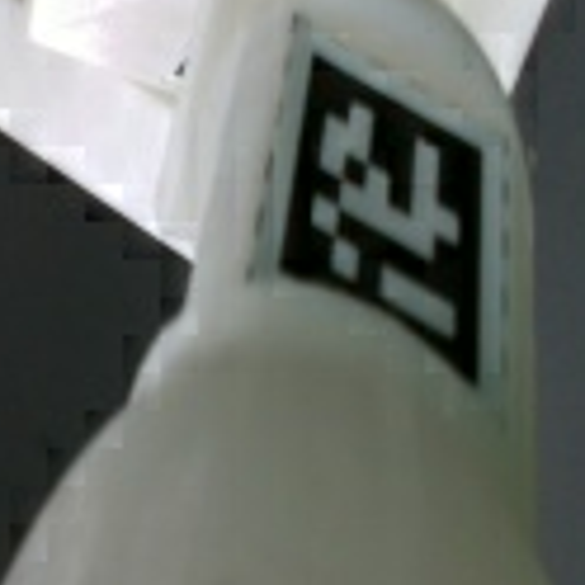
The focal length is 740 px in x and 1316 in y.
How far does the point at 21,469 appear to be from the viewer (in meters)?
0.250

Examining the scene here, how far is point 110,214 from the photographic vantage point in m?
0.218

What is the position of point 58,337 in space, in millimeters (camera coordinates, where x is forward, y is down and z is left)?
(233, 8, 75)

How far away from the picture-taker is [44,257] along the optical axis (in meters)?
0.223

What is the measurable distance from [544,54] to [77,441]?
0.157 meters

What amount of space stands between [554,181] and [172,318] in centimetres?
11.2

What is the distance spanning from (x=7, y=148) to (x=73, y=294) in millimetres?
33

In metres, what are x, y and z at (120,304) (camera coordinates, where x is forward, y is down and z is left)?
(0.229, 0.002, 0.054)

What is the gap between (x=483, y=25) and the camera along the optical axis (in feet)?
0.550

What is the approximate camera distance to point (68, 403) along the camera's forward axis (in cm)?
24.1

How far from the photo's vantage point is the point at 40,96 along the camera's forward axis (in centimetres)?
17.3

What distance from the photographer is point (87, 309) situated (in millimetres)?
229

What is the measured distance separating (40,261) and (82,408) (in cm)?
3.4

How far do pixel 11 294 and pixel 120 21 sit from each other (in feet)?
0.304

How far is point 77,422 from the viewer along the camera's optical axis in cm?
24.4

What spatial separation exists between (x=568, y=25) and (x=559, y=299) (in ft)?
0.157

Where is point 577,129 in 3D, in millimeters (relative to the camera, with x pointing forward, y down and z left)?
(210, -24, -75)

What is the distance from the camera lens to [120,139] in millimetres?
176
